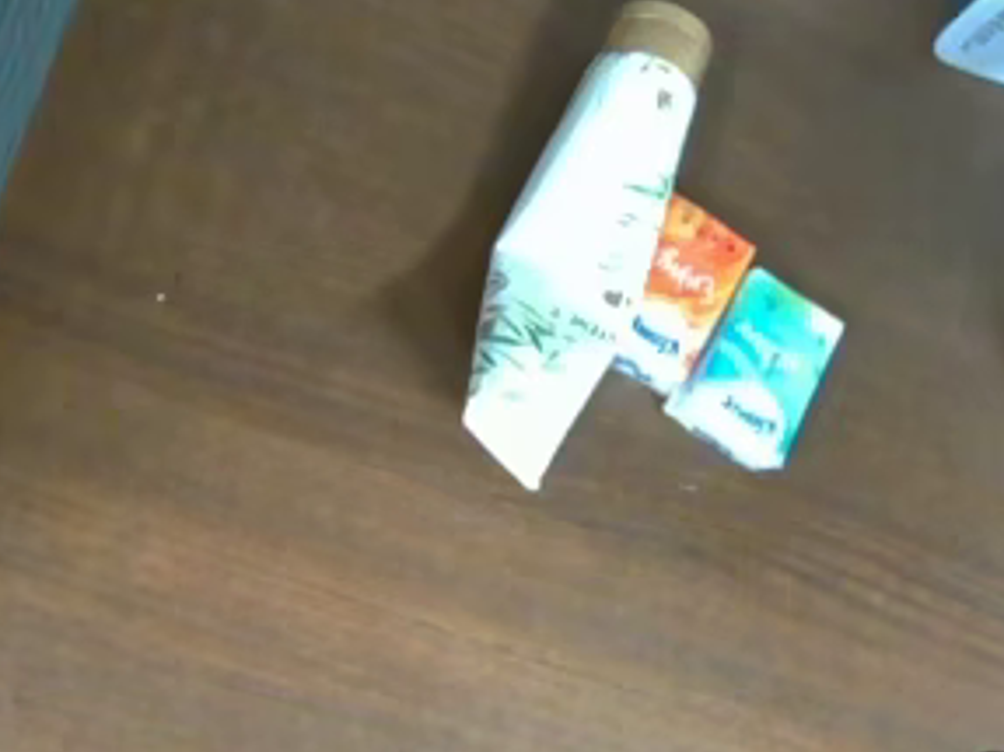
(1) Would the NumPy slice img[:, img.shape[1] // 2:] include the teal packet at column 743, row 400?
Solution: yes
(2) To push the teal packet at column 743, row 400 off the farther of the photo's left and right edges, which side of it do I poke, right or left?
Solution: right
